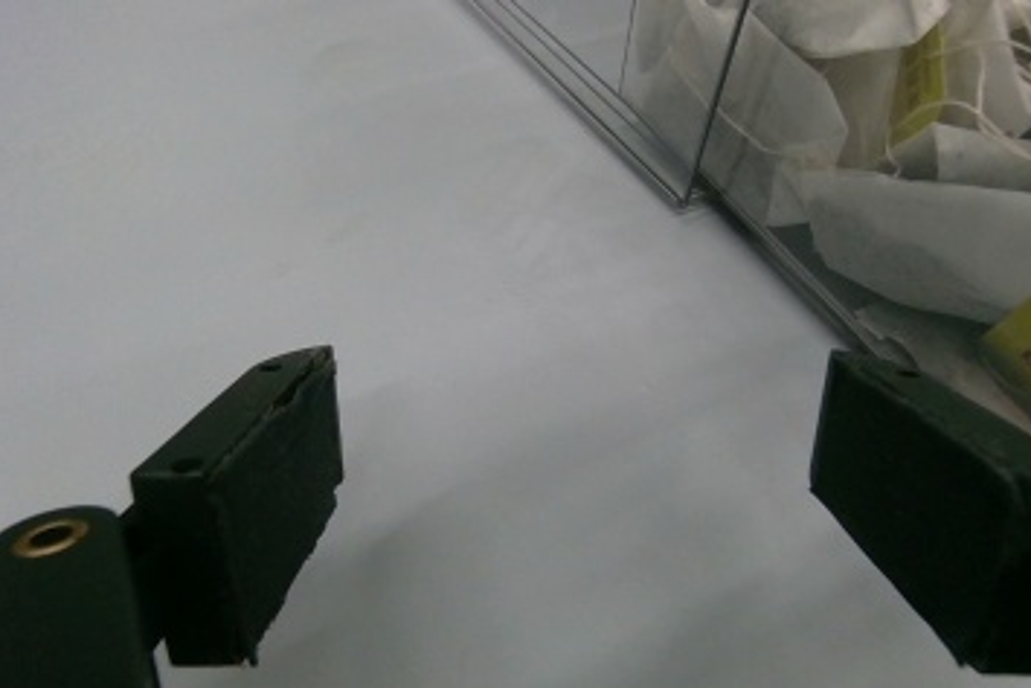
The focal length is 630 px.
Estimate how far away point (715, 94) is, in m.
0.132
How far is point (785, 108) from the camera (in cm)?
13.1
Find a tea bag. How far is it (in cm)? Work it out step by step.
Position in the image: (837, 27)
Opposite edges: (771, 29), (927, 29)
Apparent size = 927 - 771 = 156 px
True size ≈ 2.9 cm
Distance from the camera = focal length × true size / apparent size = 630 × 2.9 / 156 = 11.7 cm
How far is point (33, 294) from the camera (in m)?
0.144
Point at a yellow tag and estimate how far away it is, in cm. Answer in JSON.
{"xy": [922, 65], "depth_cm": 11.0}
